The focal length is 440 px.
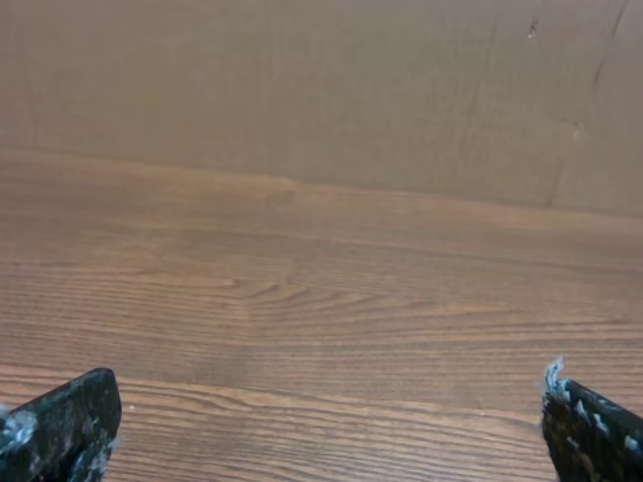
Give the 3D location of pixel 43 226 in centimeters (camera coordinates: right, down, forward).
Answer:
(-28.5, -1.4, 45.6)

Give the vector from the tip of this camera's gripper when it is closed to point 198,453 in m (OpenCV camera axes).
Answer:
(-0.074, 0.090, 0.161)

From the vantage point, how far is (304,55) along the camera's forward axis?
21.43 inches

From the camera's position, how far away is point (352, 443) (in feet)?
0.881

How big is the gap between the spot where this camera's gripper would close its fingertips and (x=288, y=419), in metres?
0.204

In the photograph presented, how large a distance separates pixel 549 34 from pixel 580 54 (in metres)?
0.048

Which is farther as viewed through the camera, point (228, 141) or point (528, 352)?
point (228, 141)

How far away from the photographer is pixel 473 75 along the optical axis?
54.1 cm

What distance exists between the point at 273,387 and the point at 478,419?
14.1cm

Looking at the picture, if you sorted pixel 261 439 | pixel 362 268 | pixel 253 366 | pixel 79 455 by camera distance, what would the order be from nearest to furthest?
pixel 79 455 < pixel 261 439 < pixel 253 366 < pixel 362 268

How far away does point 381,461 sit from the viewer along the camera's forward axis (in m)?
0.259

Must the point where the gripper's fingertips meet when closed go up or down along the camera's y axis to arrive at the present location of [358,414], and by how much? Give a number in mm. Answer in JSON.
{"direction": "down", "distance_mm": 81}

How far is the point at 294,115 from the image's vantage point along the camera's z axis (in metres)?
0.583

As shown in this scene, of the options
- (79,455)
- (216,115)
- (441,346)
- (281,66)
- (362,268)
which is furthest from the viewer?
(216,115)

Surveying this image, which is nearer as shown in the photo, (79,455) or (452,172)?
(79,455)

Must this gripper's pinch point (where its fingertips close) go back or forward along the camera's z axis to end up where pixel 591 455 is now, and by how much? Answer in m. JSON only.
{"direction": "back", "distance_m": 0.017}

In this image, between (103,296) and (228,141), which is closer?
(103,296)

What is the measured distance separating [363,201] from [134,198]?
0.925 feet

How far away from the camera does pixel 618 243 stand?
53.7 centimetres

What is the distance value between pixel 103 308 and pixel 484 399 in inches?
11.88

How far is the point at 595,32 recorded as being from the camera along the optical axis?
0.508 m

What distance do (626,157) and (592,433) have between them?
0.639 metres

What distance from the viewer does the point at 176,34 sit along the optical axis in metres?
0.544

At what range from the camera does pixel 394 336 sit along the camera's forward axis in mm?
355

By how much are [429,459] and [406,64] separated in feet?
1.486

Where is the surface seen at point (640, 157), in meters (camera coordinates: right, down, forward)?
(0.439, -0.115, 0.575)

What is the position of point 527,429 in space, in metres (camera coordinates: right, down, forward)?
(0.139, 0.127, 0.286)
